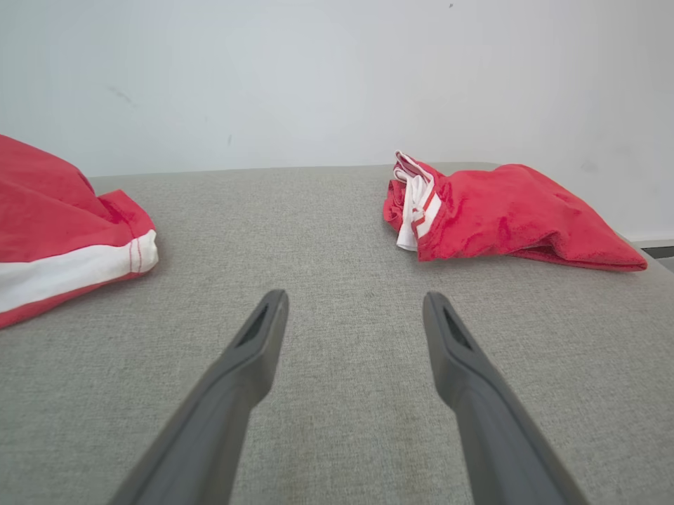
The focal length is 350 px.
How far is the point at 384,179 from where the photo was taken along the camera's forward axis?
40.9 cm

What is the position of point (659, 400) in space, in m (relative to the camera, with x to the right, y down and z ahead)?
(0.192, 0.089, 0.189)

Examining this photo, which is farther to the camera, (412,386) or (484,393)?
(412,386)

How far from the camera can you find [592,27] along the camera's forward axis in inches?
22.58

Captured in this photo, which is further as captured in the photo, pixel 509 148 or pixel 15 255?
pixel 509 148

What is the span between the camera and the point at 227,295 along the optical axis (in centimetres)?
24.2

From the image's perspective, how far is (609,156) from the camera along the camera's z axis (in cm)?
72.1

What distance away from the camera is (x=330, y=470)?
16.3 centimetres

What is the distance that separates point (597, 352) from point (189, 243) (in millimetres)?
308

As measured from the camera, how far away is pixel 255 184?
40.4cm

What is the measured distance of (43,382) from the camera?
196 mm

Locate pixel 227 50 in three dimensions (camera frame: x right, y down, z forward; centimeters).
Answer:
(-17.2, -31.8, 55.3)

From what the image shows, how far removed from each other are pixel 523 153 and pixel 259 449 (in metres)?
0.738

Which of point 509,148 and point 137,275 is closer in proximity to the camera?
point 137,275

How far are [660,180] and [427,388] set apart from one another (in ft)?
3.160

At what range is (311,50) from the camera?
560mm

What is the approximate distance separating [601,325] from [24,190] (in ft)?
1.376
